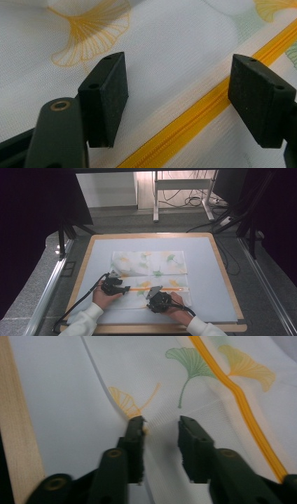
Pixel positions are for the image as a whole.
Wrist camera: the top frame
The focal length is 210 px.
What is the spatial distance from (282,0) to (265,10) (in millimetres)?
19

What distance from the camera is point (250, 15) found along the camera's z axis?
0.15 meters

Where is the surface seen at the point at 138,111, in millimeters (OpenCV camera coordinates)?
(-5, 17, 128)

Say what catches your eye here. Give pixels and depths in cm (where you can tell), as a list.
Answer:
- white mesh bag (167, 35)
- yellow zipper (210, 104): 13.1 cm

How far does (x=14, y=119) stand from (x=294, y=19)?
0.651ft

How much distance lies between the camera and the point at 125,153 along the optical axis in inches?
4.71

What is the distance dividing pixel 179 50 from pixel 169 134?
0.06m

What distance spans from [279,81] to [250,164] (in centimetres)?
7.2

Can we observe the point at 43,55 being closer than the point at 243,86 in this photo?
No

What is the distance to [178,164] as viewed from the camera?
120 millimetres

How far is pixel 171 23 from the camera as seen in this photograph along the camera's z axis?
0.15 metres

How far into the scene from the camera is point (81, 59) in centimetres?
13.8

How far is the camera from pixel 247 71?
3.47 inches

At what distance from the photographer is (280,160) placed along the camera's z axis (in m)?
0.12

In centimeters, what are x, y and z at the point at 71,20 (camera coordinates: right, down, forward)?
(-5.4, -4.5, 15.0)

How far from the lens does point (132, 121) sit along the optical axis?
126mm

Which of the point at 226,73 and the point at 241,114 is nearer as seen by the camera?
the point at 241,114

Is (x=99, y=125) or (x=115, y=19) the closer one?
(x=99, y=125)
